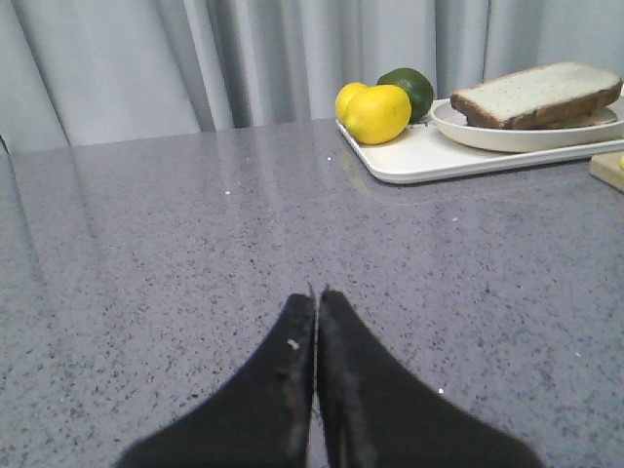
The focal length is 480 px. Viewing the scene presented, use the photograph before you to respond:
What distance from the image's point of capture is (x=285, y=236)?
345mm

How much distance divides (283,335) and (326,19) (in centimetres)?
63.3

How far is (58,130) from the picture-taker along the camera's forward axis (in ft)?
2.25

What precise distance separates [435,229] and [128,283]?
0.20 m

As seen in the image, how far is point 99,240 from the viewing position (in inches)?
14.94

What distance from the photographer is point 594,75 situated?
0.48 m

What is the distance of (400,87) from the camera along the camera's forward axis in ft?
1.90

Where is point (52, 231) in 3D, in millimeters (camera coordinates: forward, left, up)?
(410, 221, -16)

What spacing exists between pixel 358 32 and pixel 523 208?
459mm

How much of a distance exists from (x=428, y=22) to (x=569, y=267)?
1.615ft

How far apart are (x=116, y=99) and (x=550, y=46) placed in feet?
2.13

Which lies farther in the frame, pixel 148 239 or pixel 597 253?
pixel 148 239

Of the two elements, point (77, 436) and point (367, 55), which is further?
point (367, 55)

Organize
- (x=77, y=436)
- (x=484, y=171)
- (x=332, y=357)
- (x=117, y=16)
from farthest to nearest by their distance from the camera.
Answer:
(x=117, y=16) → (x=484, y=171) → (x=77, y=436) → (x=332, y=357)

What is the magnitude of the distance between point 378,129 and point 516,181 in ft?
0.53

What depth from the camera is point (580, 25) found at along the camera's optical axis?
0.71m

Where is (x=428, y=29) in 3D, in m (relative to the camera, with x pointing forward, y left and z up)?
(0.662, -0.159, 0.251)

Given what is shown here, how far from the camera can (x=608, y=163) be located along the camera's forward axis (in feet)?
1.21

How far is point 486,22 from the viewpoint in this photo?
0.68 m

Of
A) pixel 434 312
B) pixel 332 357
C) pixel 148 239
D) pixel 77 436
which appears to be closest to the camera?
pixel 332 357

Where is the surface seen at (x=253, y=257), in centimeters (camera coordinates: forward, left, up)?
(32.0, 4.0, -3.1)

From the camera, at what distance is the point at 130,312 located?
278 millimetres

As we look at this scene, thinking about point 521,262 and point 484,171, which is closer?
point 521,262
